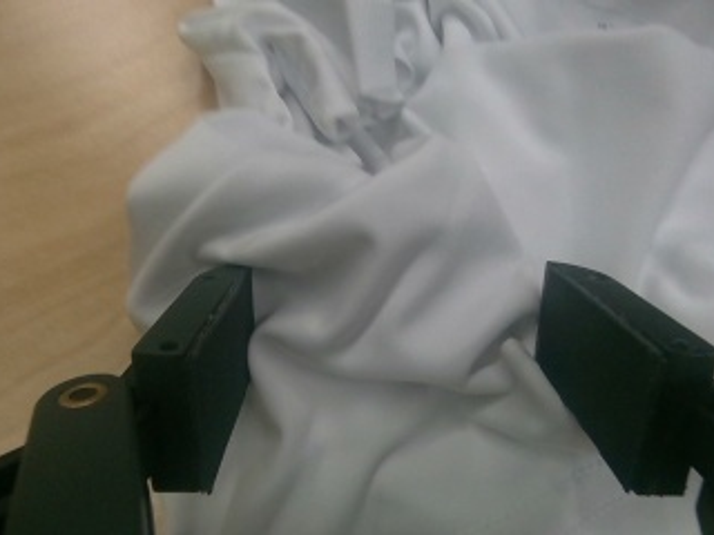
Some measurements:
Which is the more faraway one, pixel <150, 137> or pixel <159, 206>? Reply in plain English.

Of pixel <150, 137> and pixel <159, 206>, the more remote from the camera is pixel <150, 137>.

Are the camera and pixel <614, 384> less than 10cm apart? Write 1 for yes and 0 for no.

1

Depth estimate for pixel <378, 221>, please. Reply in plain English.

The distance from the camera to pixel <378, 221> is 9.6cm.

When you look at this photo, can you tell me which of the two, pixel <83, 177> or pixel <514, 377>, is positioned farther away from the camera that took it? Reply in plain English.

Of pixel <83, 177> and pixel <514, 377>, the more distant from the viewpoint is pixel <83, 177>.

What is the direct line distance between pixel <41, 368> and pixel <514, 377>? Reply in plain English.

Pixel <41, 368> and pixel <514, 377> are 10.5cm apart.

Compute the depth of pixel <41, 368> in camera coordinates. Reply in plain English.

The distance from the camera to pixel <41, 368> is 11.0cm.

